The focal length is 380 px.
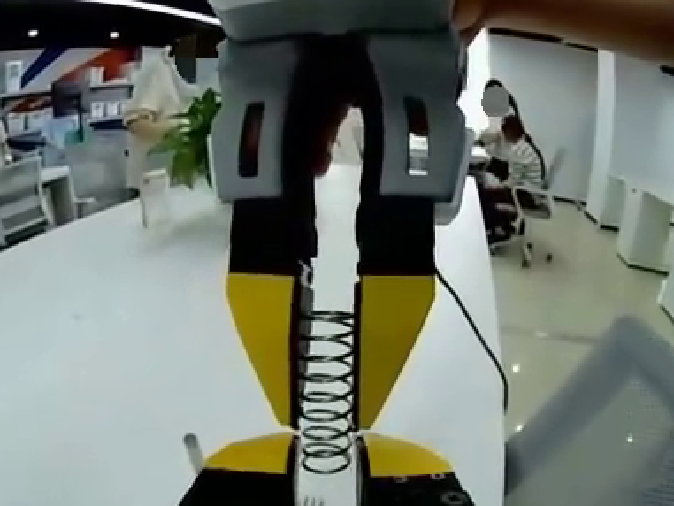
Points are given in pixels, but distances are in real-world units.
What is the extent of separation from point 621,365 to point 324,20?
0.301 meters

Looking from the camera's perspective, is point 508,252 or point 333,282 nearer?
point 333,282

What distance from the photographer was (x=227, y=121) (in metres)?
0.111

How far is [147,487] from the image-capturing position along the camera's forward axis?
9.45 inches

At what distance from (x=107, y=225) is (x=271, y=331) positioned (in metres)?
1.070

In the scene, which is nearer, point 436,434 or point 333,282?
point 436,434

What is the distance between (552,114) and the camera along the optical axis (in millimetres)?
4404

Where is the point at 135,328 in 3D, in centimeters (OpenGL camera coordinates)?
(-28.8, -10.6, -47.1)

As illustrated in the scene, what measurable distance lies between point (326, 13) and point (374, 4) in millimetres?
15

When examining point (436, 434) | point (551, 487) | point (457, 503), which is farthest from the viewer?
point (436, 434)

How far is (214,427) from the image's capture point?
0.319 metres

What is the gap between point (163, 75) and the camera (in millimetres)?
1408

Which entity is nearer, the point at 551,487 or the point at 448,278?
the point at 551,487

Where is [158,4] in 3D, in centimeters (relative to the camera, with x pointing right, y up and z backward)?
(-230.2, 325.7, -366.7)

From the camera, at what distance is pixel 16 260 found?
690 millimetres

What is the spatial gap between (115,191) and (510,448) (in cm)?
307.9

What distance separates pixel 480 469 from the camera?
0.894 ft

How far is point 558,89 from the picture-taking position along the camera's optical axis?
4.269m

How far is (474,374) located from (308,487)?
23.7cm

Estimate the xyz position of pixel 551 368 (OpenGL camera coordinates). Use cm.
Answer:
(103.6, -55.1, -153.1)

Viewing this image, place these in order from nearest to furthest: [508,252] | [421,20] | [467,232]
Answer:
[421,20] < [467,232] < [508,252]

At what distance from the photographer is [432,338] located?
0.471 metres

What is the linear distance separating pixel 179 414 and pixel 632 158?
490.3cm
